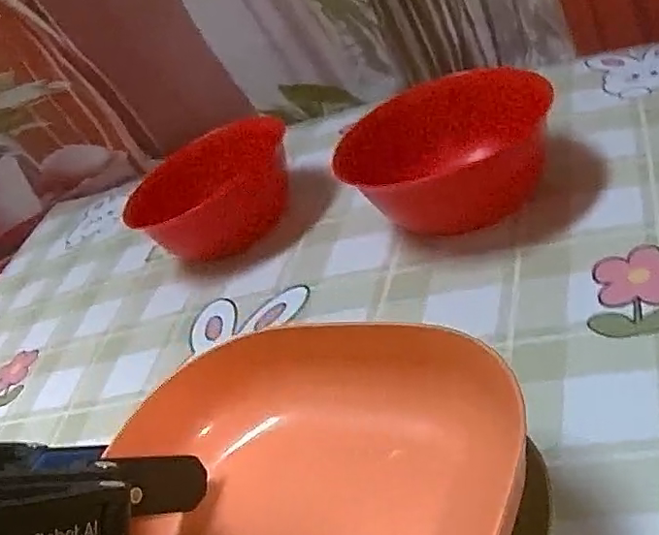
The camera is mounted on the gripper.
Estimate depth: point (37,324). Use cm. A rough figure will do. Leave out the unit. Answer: 55
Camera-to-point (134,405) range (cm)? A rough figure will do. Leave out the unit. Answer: 39
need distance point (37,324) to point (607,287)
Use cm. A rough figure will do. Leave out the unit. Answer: 43
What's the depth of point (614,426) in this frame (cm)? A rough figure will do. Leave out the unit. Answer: 24
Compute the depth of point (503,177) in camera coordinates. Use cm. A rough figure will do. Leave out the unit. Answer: 34
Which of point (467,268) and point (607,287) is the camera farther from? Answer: point (467,268)
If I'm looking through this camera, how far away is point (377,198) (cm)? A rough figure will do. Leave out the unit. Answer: 36
